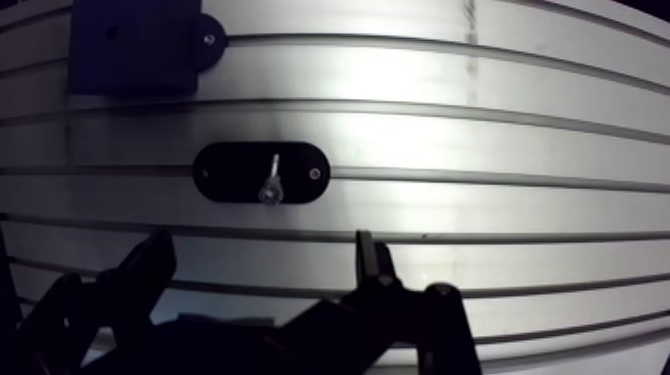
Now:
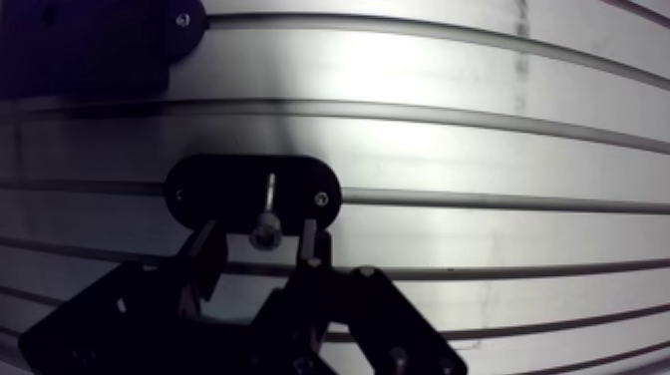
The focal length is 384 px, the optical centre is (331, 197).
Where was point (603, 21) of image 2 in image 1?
[545, 27]
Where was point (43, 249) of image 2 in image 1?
[82, 226]
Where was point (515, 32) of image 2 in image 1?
[466, 40]
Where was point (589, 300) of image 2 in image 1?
[554, 267]
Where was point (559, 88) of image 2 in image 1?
[506, 83]
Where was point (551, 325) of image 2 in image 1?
[520, 290]
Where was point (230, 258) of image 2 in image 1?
[245, 226]
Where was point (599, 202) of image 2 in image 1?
[553, 179]
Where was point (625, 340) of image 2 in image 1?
[597, 309]
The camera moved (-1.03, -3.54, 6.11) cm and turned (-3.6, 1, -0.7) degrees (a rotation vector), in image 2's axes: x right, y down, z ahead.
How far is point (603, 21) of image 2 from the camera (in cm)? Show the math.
Same point in image 1: (545, 27)
Lens distortion: too large to triangulate
Estimated depth ≈ 19.0 cm
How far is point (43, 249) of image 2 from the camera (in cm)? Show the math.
Same point in image 1: (82, 226)
Lens distortion: too large to triangulate
Estimated depth ≈ 23.5 cm
